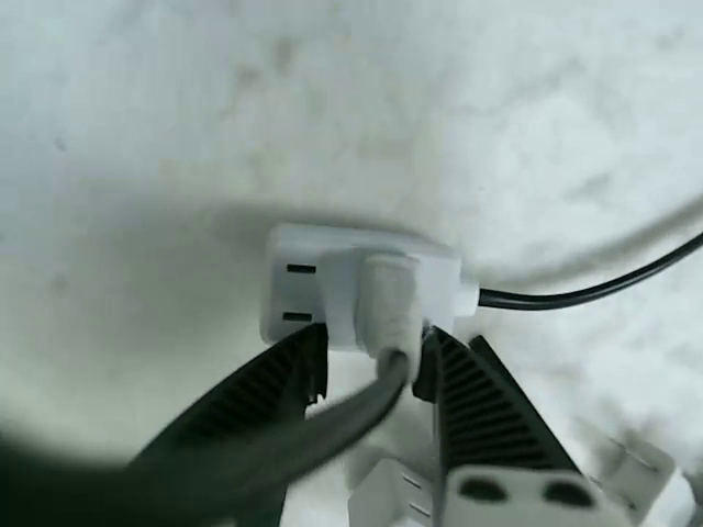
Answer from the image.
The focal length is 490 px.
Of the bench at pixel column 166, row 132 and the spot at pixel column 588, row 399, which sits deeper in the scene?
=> spot at pixel column 588, row 399
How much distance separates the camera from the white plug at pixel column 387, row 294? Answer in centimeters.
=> 11.4
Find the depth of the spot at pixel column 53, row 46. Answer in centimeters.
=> 12.1
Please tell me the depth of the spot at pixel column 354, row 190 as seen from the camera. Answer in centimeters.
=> 13.2
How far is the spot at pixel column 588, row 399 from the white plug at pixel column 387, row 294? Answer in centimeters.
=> 7.8
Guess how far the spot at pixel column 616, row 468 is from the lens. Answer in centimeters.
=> 15.3
